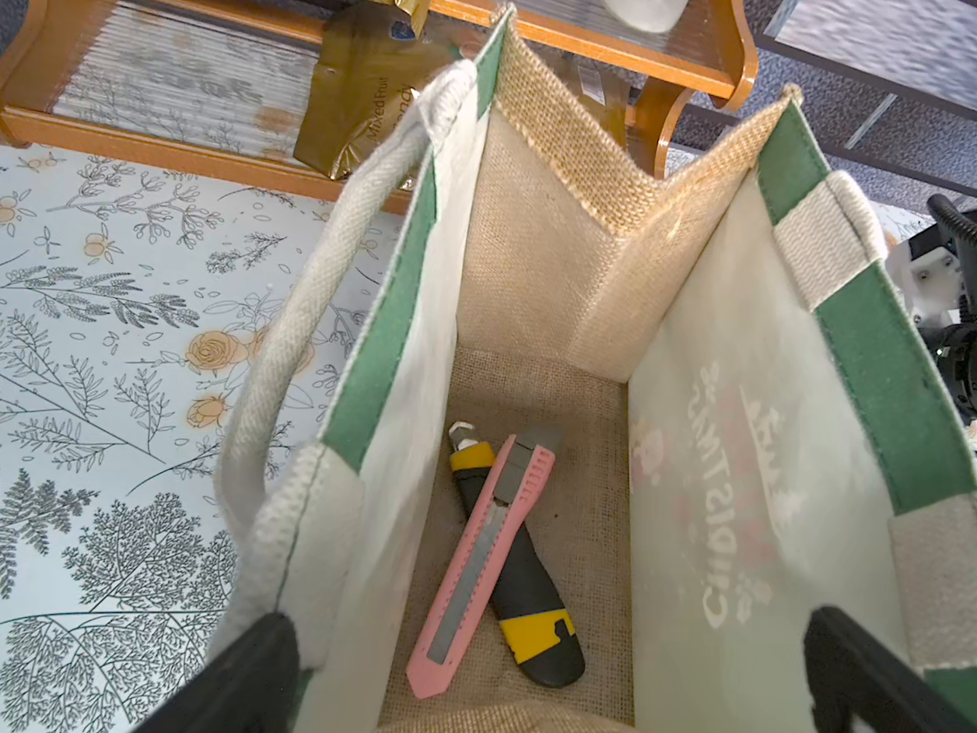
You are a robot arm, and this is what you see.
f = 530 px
### If you crop this photo a little at a time from the top edge, which of the white strap handle seen at (425, 126) or the black-and-yellow knife seen at (534, 619) gets cut off first?
the white strap handle

### With one ping from a sonar on the camera, would it pick up the echo off the white strap handle seen at (425, 126) before the one off the black-and-yellow knife seen at (534, 619)?
yes

### For an observer way out past the white strap handle seen at (425, 126) and the black-and-yellow knife seen at (534, 619), facing the camera, which would be the foreground object, the white strap handle seen at (425, 126) or the black-and-yellow knife seen at (534, 619)?
the black-and-yellow knife

